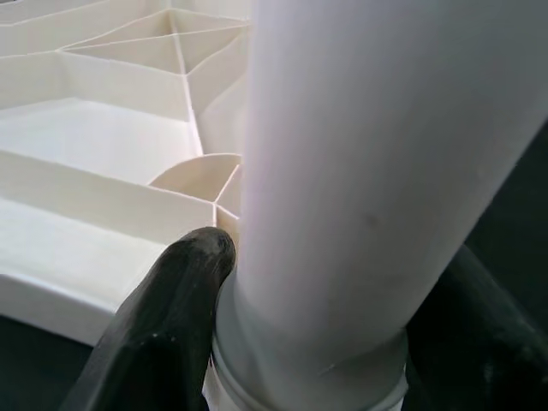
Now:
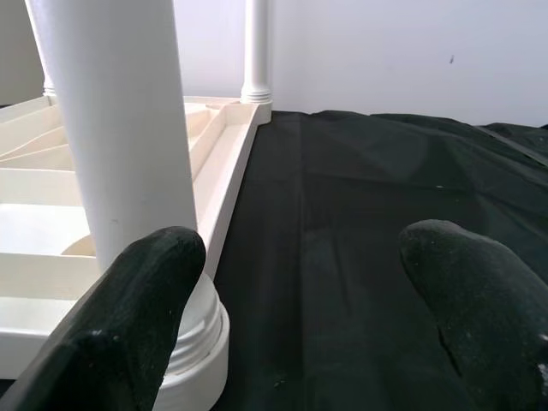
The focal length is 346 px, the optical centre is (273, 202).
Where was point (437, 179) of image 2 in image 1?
out of view
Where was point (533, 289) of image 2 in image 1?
on the gripper
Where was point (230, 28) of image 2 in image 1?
out of view
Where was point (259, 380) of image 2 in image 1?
out of view
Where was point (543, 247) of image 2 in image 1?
out of view
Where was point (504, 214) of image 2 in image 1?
out of view
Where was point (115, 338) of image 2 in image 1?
on the gripper
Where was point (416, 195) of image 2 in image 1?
out of view
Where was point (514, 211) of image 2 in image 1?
out of view
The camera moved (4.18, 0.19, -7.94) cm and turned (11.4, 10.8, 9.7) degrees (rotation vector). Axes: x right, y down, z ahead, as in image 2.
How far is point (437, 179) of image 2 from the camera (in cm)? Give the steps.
In image 1: out of view, so can't triangulate
Depth by eye ≈ 40.5 cm
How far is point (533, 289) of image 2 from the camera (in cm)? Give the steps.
In image 1: it moves with the camera, so can't triangulate
Depth by eye ≈ 6.3 cm
